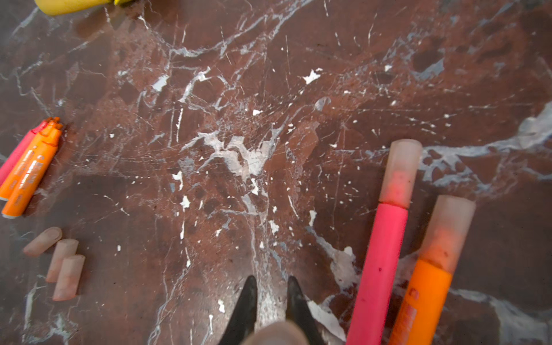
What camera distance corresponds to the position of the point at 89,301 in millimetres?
186

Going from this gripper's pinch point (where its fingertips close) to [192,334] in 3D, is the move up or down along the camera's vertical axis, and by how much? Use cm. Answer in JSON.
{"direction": "down", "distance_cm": 6.4}

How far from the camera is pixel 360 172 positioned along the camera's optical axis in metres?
0.13

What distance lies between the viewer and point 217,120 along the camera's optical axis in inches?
6.82

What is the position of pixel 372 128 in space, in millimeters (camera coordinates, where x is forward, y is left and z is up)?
(131, -70, 29)

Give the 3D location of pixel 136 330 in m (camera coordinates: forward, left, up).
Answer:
(0.164, 0.111, -0.124)

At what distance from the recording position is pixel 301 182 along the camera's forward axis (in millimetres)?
140

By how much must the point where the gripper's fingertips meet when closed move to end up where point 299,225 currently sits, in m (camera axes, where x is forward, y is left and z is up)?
(0.041, -0.022, 0.017)

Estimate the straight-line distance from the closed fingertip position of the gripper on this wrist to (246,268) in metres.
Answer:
0.05

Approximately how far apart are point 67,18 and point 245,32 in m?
0.32

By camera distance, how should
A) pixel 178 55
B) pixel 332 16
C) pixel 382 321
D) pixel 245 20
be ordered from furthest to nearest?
pixel 178 55 → pixel 245 20 → pixel 332 16 → pixel 382 321

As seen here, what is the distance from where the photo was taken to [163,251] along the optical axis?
0.17 m

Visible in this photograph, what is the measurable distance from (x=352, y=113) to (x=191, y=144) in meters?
0.14

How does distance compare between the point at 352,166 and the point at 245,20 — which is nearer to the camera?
the point at 352,166

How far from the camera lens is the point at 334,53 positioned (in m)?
0.15

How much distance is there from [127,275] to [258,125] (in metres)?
0.17

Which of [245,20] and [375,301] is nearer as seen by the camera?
[375,301]

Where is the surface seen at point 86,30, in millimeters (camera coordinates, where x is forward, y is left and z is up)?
(269, 251, 187)

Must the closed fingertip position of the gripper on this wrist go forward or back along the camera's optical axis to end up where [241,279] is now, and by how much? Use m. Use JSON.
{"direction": "forward", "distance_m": 0.048}

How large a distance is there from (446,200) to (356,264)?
5.9 cm

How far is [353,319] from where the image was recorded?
10.9cm

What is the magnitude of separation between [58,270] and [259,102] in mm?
250

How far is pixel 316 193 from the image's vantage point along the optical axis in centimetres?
13.5

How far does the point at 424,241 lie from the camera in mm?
105

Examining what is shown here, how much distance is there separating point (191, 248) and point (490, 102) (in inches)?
8.68

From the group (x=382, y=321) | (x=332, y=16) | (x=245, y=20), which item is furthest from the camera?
(x=245, y=20)

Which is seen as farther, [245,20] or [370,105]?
[245,20]
